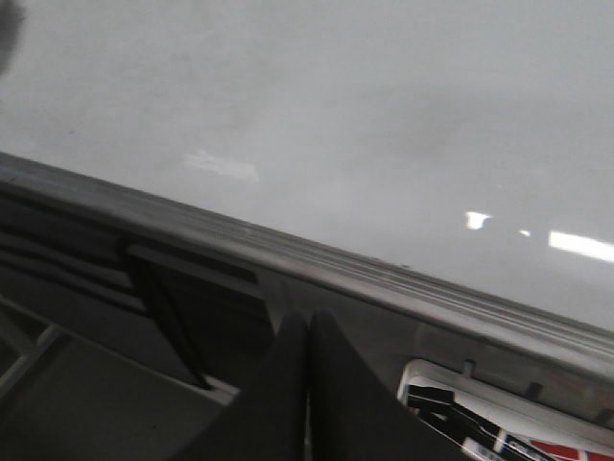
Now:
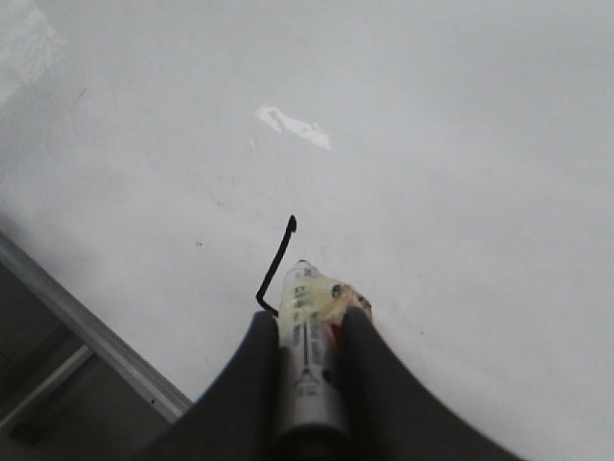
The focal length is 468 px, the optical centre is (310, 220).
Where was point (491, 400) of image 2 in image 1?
[265, 23]
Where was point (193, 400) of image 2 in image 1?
[50, 164]
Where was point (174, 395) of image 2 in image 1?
[33, 167]
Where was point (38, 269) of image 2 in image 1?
out of view
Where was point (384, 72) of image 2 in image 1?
out of view
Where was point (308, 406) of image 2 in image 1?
out of view
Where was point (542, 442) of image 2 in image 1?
[304, 35]
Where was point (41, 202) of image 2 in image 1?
out of view
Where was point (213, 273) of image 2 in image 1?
[46, 38]
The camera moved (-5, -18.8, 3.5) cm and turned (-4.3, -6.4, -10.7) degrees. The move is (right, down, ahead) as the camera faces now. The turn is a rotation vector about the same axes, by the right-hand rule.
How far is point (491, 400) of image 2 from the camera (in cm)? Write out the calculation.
In image 1: (265, 23)
Lens distortion: small
With the camera's turn undone = (265, 23) rotated by (4.3, 6.4, 10.7) degrees = (358, -20)
Parallax in y = -20 − 400 = -420 px
Pixels from centre = -20 − 220 = -240 px
Depth = (focal length × move down − pixels from centre × move ahead) ÷ parallax = (468 × (-18.8) − (-240) × 3.5) ÷ (-420) = (-8798.4 − (-840)) ÷ (-420) = -7958.4 ÷ (-420) = 18.9 cm
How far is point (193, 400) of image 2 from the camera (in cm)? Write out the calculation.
In image 1: (50, 164)
Lens distortion: small
With the camera's turn undone = (50, 164) rotated by (4.3, 6.4, 10.7) degrees = (128, 91)
Parallax in y = 91 − 400 = -309 px
Pixels from centre = 91 − 220 = -129 px
Depth = (focal length × move down − pixels from centre × move ahead) ÷ parallax = (468 × (-18.8) − (-129) × 3.5) ÷ (-309) = (-8798.4 − (-451.5)) ÷ (-309) = -8346.9 ÷ (-309) = 27.0 cm
